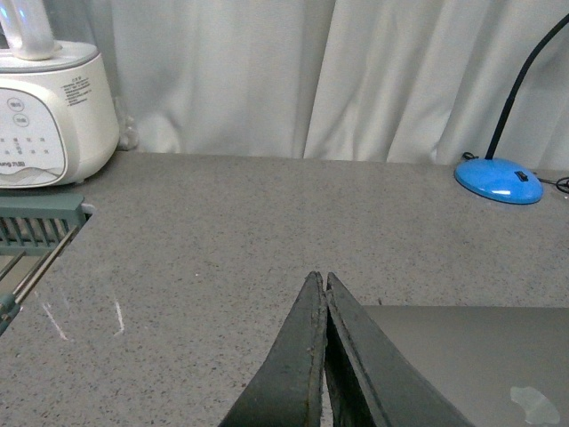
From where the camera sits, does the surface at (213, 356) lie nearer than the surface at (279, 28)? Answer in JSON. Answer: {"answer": true}
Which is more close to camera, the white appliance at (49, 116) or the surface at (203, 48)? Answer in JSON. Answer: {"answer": "white appliance at (49, 116)"}
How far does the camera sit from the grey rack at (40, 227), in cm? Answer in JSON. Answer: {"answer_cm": 50.2}
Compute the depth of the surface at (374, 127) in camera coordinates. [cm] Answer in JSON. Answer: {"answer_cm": 64.9}
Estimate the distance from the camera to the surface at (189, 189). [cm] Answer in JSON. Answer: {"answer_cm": 54.4}
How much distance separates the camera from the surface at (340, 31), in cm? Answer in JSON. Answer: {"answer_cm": 53.1}
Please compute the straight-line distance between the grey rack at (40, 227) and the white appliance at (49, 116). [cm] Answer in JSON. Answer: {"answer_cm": 16.1}
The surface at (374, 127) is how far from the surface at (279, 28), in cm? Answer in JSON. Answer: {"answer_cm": 24.2}
